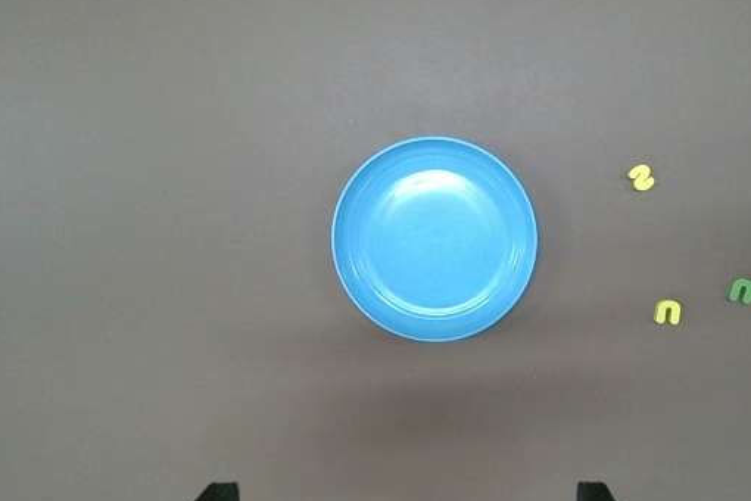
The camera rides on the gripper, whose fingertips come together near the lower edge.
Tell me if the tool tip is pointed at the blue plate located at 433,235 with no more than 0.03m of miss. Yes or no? no
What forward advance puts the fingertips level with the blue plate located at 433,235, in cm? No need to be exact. 41
